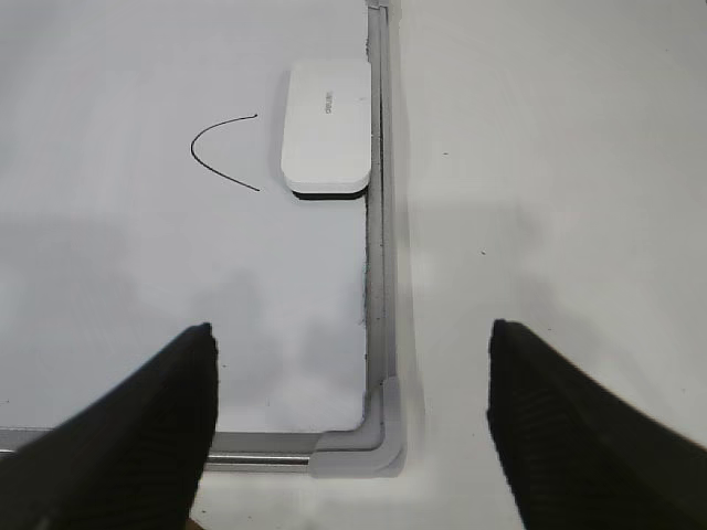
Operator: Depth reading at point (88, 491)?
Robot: 6.6 cm
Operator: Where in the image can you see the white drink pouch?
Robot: There isn't a white drink pouch in this view.
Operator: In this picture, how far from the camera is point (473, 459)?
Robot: 29.2 cm
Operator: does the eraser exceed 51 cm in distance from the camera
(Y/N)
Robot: N
